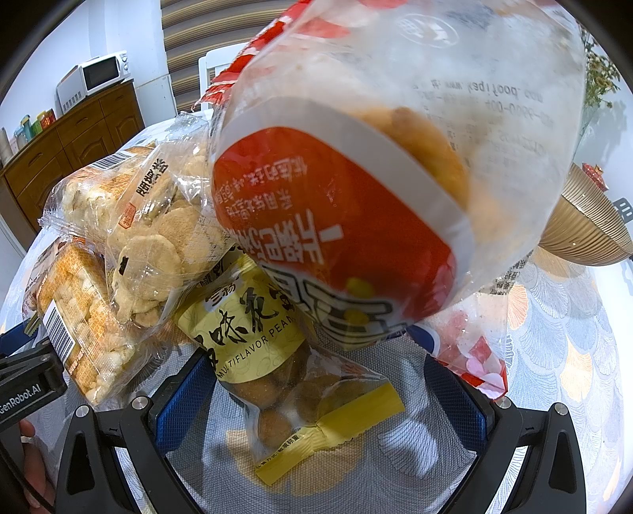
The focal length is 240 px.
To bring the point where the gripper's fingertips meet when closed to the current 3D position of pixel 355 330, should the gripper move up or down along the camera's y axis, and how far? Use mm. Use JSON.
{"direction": "up", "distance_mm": 25}

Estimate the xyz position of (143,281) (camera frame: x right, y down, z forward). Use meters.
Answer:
(-0.061, 0.000, 0.070)

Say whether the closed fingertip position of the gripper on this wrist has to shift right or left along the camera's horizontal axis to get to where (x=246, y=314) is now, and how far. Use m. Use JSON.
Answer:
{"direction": "left", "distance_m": 0.025}

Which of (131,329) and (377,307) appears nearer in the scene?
(377,307)

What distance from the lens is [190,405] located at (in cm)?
7.2

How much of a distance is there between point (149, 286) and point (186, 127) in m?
0.452

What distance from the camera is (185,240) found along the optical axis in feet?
0.258

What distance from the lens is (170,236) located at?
2.99 inches

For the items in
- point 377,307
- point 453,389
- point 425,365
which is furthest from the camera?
point 425,365

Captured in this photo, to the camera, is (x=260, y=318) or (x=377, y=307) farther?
(x=260, y=318)

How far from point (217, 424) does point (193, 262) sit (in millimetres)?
69

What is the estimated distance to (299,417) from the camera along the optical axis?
0.083 m

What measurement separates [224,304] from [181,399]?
0.038 meters

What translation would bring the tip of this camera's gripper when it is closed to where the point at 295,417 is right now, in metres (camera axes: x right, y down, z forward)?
(-0.010, 0.016, -0.047)

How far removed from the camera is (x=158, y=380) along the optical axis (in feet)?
0.312

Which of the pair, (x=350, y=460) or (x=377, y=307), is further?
(x=350, y=460)

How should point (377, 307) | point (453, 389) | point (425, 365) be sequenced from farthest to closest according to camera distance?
1. point (425, 365)
2. point (453, 389)
3. point (377, 307)

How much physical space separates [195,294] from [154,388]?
57 millimetres

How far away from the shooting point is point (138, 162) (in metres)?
0.088

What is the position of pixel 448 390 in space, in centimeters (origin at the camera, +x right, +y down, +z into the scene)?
(5.0, 4.1, 7.6)

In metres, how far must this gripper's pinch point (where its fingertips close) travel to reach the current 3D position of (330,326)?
0.075

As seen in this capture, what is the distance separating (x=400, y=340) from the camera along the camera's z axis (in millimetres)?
110

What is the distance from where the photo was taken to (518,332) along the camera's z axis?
106mm

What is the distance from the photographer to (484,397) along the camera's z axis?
0.204 ft

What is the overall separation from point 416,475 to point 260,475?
6.4 centimetres

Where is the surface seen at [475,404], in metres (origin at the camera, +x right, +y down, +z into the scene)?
(0.053, 0.041, 0.061)
